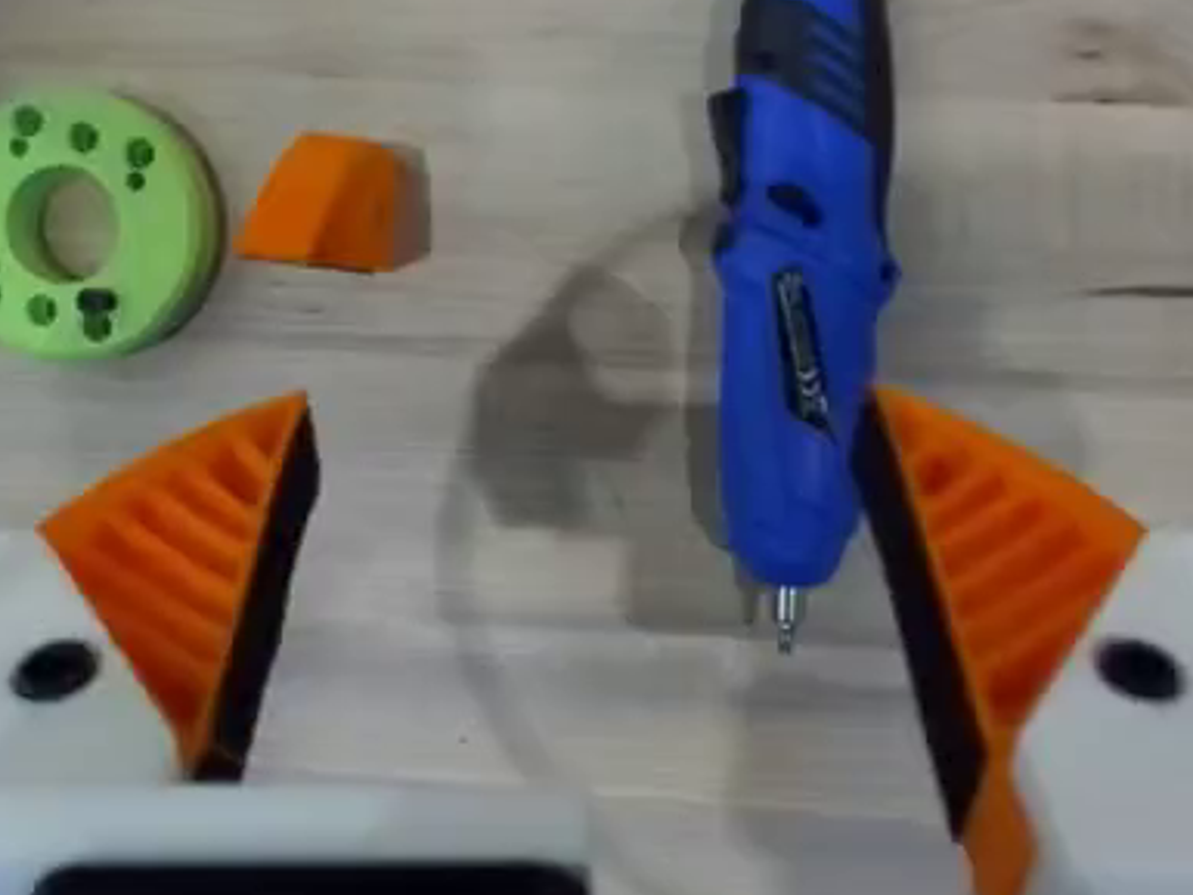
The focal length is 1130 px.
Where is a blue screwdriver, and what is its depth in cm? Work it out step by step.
Location: (797, 116)
Endpoints: (720, 279), (896, 276)
Size in pixels = √((896 - 720)² + (279 - 276)²) = 176 px
True size ≈ 5.3 cm
Distance from the camera = focal length · true size / size in pixels = 1130 · 5.3 / 176 = 34.0 cm
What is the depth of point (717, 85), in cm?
36.8
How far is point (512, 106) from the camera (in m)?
0.373
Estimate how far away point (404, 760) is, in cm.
39.0
